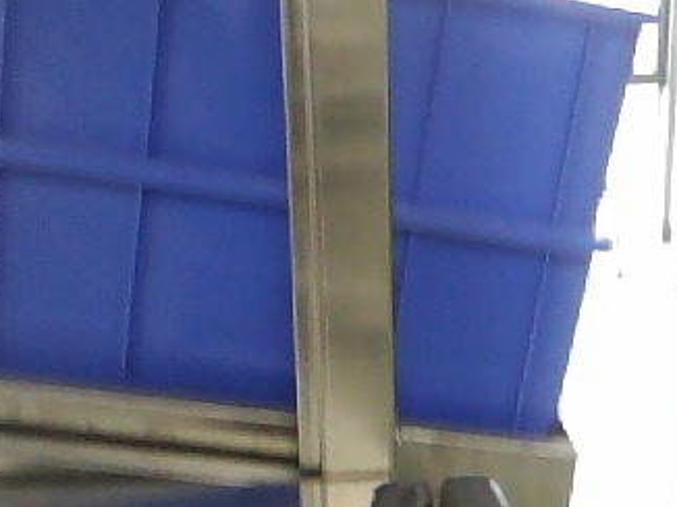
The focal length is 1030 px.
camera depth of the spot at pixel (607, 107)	72.5 centimeters
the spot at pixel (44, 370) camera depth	76.5 centimeters
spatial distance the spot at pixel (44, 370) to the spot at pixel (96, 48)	23.3 centimeters
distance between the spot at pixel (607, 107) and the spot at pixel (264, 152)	24.5 centimeters
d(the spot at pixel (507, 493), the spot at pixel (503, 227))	18.8 centimeters
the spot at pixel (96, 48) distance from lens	72.1 centimeters
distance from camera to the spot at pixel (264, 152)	72.6 centimeters
